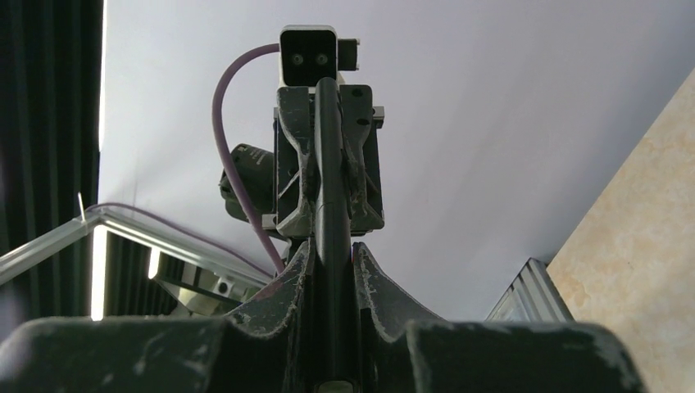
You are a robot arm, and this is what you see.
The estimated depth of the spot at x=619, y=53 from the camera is 534 millimetres.
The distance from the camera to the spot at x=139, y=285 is 3121 millimetres.
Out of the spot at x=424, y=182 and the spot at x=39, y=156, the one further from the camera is the spot at x=39, y=156.
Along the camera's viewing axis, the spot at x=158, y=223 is 815 millimetres out.
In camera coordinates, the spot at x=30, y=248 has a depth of 654 millimetres.
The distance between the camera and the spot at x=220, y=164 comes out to 725 millimetres.
